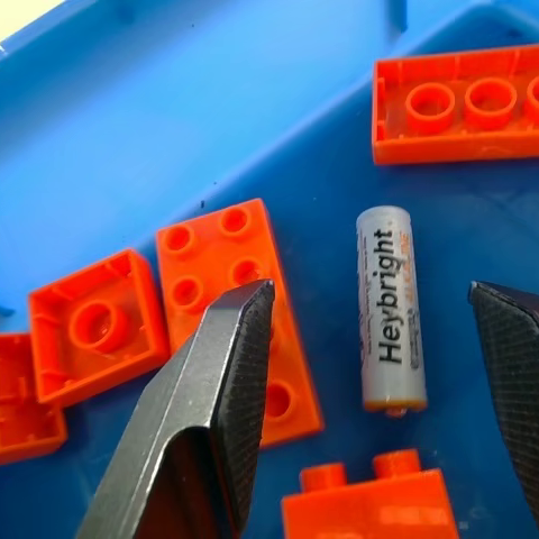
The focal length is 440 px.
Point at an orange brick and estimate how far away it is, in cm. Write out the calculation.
Location: (20, 429)
Edges: (12, 334), (25, 458)
Size in the image = sqrt((25 - 12)^2 + (458 - 334)^2) = 125 px
True size: about 3.1 cm
Distance = focal length * true size / size in the image = 440 * 3.1 / 125 = 10.9 cm
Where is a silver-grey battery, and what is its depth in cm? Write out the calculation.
Location: (392, 348)
Edges: (383, 206), (395, 416)
Size in the image = sqrt((395 - 383)^2 + (416 - 206)^2) = 210 px
True size: about 5.0 cm
Distance = focal length * true size / size in the image = 440 * 5.0 / 210 = 10.5 cm
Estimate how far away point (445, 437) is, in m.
0.094
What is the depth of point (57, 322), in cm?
11.4
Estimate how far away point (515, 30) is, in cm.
13.1
